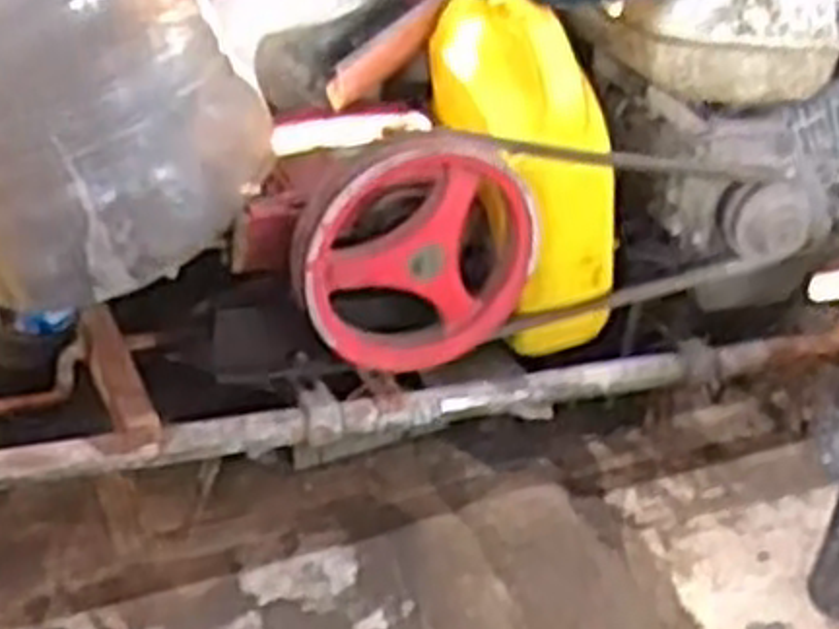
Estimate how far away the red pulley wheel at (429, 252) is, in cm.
104.5
